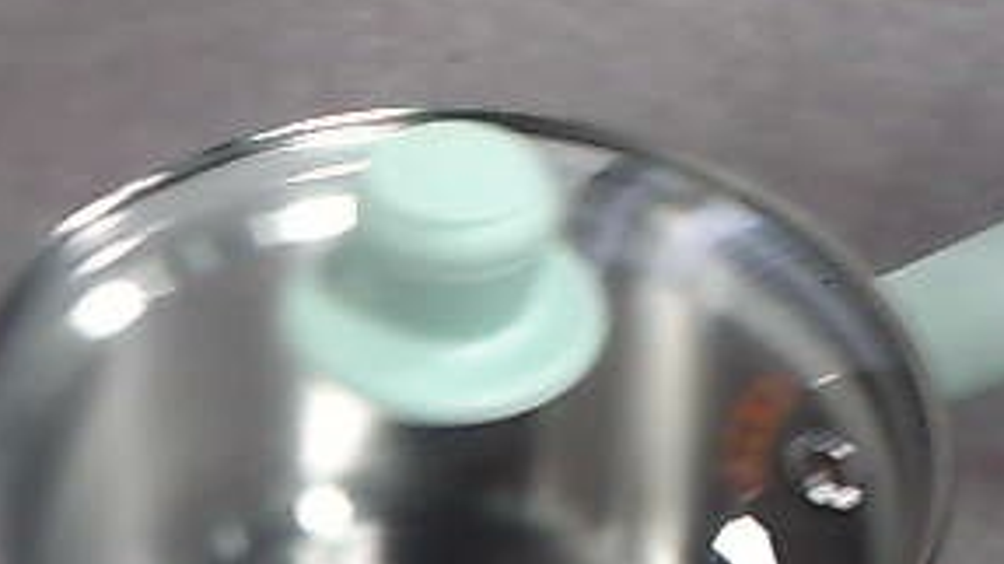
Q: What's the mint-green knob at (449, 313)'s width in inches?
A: 1.7
